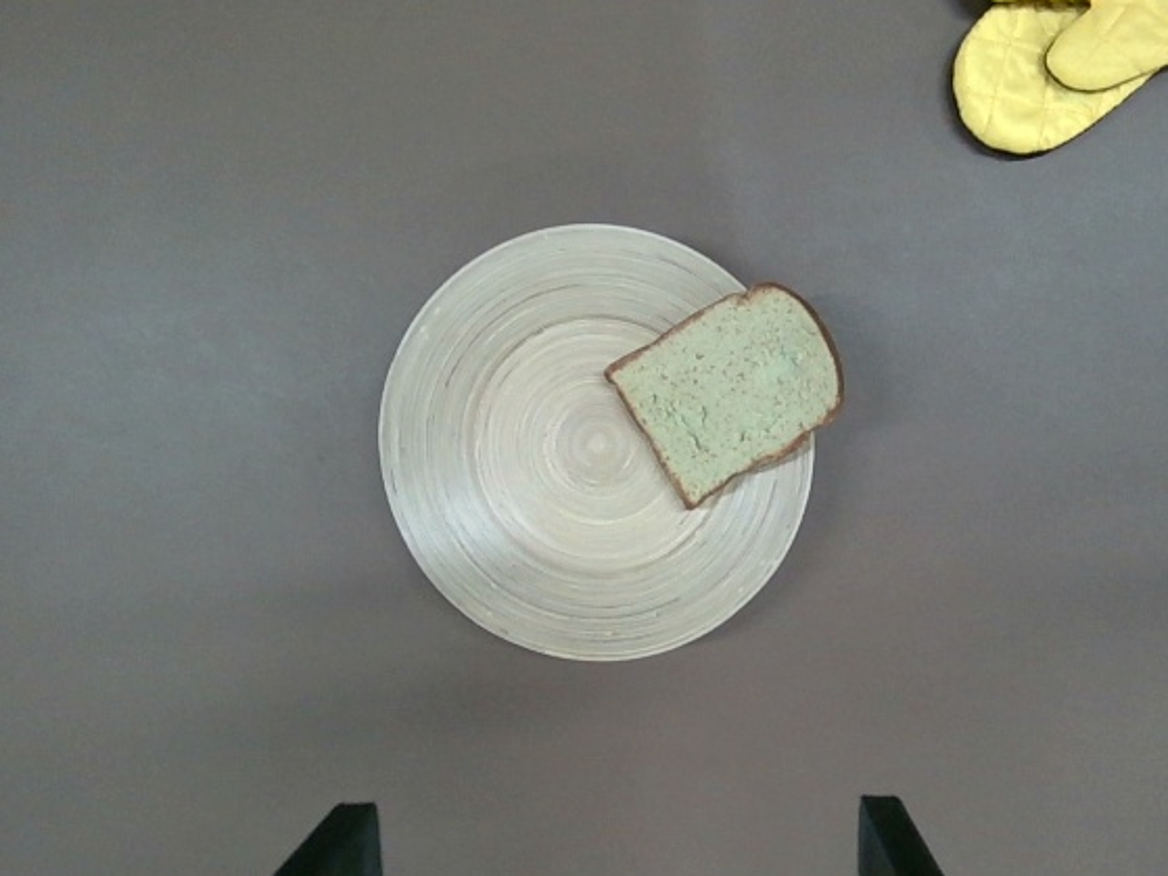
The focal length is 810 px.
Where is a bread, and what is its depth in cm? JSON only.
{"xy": [732, 389], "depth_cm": 53.8}
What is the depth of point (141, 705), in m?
0.64
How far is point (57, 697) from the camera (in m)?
0.64
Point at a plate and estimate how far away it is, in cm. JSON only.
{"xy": [535, 504], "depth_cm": 59.4}
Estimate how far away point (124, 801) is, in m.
0.65
